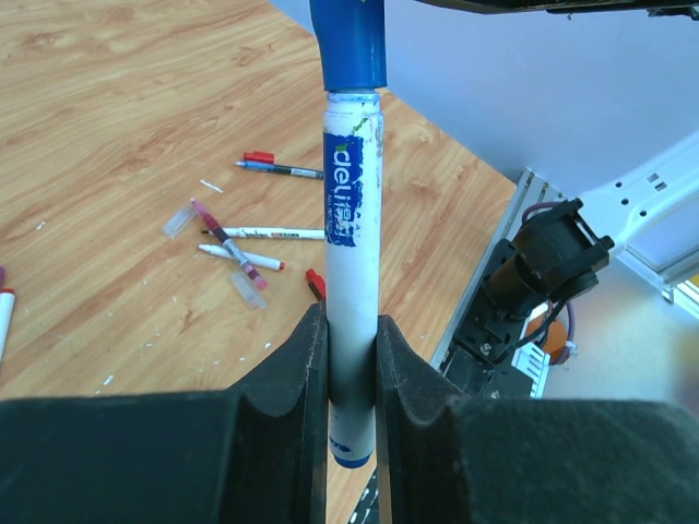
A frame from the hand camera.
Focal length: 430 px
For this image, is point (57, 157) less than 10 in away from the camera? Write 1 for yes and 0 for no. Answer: 0
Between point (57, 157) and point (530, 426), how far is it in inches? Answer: 19.2 in
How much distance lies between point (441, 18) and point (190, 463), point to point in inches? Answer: 29.2 in
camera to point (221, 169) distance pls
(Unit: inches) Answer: 18.5 in
